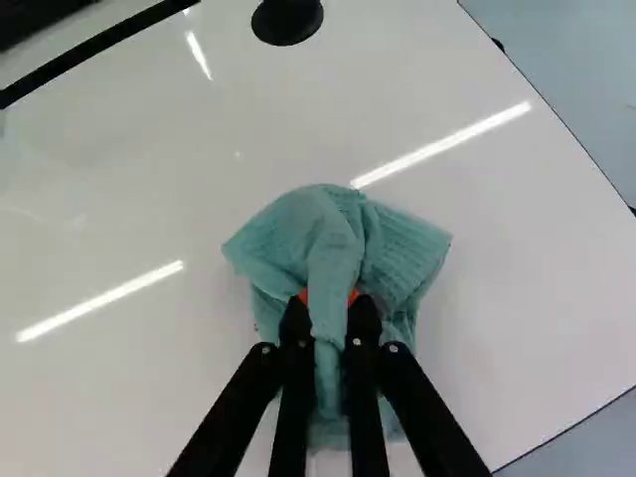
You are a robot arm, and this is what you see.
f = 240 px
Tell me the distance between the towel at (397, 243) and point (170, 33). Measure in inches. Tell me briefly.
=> Straight-line distance, the towel at (397, 243) to point (170, 33): 15.5 inches.
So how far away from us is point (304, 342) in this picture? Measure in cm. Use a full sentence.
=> Looking through the camera, point (304, 342) is about 12.4 centimetres away.
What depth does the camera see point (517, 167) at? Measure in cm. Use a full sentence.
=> Point (517, 167) has a depth from the camera of 23.0 centimetres.
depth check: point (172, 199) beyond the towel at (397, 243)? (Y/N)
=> Y
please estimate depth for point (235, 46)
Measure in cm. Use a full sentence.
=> In camera coordinates, point (235, 46) has a depth of 28.7 centimetres.
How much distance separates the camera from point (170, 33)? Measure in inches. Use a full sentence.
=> Point (170, 33) has a depth from the camera of 11.8 inches.
